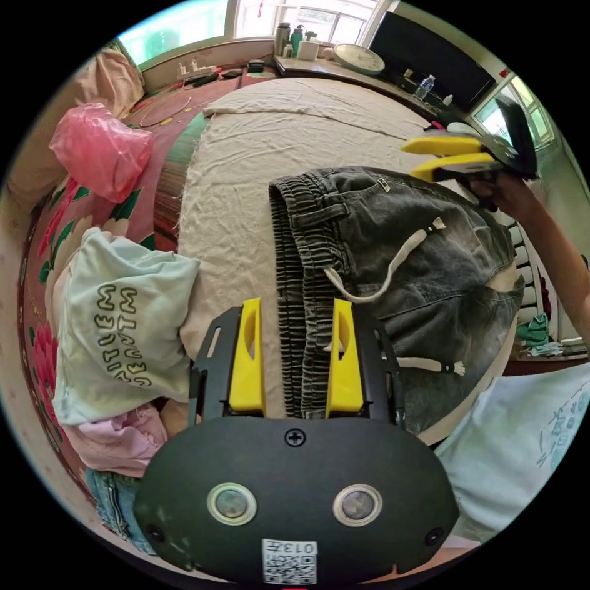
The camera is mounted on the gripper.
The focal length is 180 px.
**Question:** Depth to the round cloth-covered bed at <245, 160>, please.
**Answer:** 27.4cm

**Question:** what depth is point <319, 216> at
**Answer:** 22.0cm

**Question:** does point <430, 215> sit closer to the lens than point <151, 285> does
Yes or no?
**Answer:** no

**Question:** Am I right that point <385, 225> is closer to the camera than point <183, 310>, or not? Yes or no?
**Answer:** no

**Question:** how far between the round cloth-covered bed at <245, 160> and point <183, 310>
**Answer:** 29.1cm

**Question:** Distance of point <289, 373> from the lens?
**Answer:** 21.6cm

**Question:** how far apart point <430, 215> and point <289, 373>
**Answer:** 40.1cm

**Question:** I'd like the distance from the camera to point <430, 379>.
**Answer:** 21.8cm

